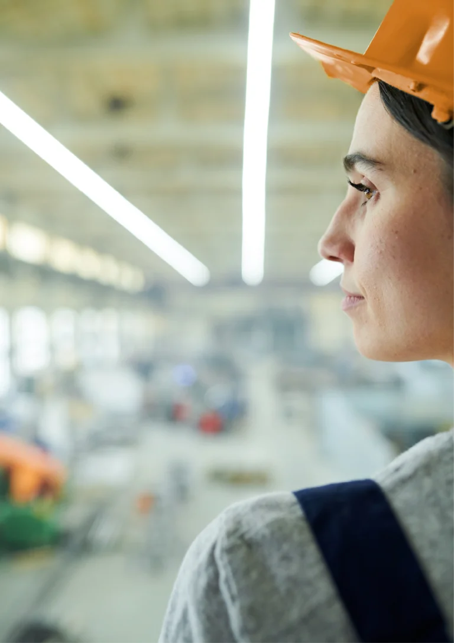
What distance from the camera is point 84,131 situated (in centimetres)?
589

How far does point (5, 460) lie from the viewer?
5.41 m

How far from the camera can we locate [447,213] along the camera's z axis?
58 centimetres

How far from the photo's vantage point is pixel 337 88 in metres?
5.62

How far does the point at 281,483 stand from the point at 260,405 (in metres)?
6.44

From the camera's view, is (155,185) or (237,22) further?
(155,185)

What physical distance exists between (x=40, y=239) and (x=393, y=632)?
1186cm

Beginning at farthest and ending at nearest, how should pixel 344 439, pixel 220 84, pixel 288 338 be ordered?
pixel 288 338 → pixel 344 439 → pixel 220 84

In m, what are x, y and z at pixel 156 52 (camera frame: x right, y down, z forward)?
(-0.52, -1.97, 4.07)

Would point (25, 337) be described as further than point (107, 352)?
No

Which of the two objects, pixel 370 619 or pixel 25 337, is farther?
pixel 25 337

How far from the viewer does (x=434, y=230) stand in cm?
59

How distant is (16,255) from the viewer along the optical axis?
9688 mm

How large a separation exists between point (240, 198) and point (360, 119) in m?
9.59

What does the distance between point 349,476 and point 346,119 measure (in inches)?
165

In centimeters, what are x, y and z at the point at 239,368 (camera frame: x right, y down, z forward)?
(40, 149, 1761)

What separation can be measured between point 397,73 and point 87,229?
1319cm

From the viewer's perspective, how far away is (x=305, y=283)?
22.8 metres

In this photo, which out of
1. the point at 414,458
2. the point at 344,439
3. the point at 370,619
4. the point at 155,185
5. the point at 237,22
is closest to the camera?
the point at 370,619

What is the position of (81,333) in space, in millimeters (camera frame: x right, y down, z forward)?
(-4157, 347, 15938)

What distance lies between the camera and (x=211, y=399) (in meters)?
12.3

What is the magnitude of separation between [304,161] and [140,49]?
459 centimetres

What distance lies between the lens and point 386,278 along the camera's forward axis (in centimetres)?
62
